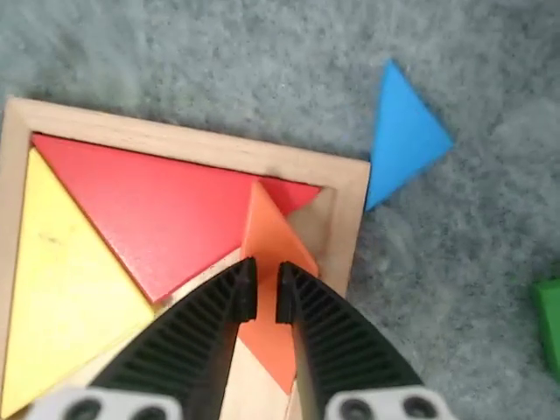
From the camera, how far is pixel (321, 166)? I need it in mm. Approximately 129 millimetres.
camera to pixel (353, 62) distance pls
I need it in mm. Approximately 134 millimetres.
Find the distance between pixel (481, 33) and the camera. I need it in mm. Approximately 132 millimetres.
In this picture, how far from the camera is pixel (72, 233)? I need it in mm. Approximately 134 millimetres.
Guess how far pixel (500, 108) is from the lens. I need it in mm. Approximately 133 millimetres.
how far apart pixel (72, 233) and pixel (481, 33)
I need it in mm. Approximately 152 millimetres.
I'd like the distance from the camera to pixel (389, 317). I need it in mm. Approximately 142 millimetres.
